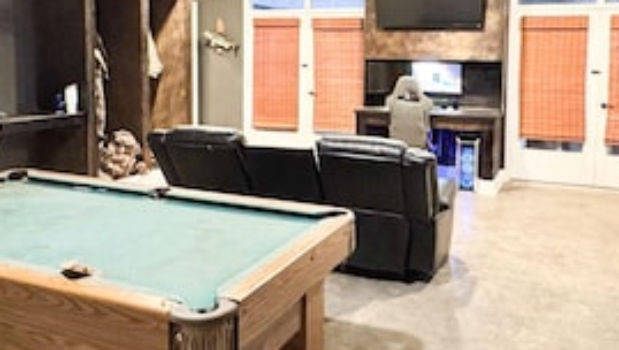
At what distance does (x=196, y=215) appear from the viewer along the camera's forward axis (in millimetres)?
2978

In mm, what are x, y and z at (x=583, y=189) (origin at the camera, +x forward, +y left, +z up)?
(6752, -3154, -142)

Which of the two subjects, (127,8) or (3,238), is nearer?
(3,238)

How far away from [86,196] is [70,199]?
8cm

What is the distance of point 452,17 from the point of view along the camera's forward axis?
6.58 m

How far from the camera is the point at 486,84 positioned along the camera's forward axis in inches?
272

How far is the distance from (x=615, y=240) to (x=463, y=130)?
6.95 feet

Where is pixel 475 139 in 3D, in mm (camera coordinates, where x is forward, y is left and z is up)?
(6513, -1851, 422)

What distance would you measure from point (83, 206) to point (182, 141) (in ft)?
3.43

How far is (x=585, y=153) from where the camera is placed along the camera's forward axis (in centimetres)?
675

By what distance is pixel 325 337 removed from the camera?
3.32 m

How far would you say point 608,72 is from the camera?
6453 mm

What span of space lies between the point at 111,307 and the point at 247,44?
6.82 metres

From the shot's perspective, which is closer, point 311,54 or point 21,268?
point 21,268

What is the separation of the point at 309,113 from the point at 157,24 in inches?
90.8

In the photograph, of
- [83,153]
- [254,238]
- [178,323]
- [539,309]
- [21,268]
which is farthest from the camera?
[83,153]

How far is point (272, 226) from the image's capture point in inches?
110

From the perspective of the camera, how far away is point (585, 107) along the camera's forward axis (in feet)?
21.7

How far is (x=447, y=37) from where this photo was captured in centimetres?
676

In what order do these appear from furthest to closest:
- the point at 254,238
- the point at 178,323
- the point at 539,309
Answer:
the point at 539,309 > the point at 254,238 > the point at 178,323

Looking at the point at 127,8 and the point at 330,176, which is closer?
the point at 330,176

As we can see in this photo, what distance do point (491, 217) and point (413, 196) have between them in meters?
2.25

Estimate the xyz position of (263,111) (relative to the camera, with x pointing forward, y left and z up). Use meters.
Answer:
(8.44, 0.63, 0.94)
